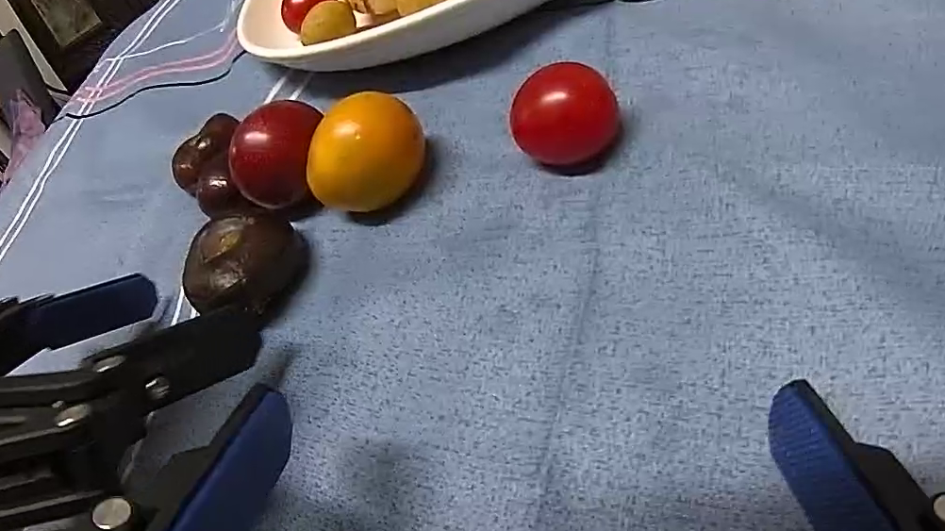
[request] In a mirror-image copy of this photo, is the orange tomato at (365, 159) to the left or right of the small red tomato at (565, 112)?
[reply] Right
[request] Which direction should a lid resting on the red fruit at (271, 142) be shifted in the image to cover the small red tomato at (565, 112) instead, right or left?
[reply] Right
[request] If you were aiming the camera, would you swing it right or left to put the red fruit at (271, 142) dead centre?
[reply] Left
